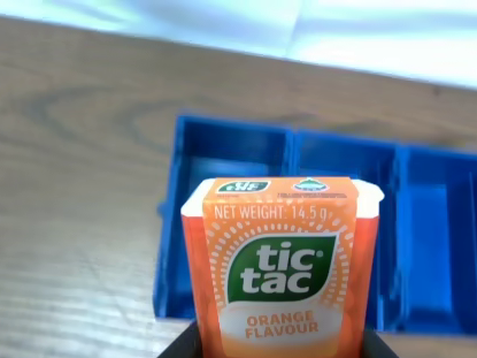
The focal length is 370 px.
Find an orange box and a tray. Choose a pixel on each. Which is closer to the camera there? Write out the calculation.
Orange box: pixel (279, 230), depth ≈ 7.3 cm
Tray: pixel (440, 274), depth ≈ 39.0 cm
Depths: 7.3 < 39.0
Closer to the camera: orange box
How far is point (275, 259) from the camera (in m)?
0.074
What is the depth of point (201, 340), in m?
0.085
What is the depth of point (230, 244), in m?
0.073
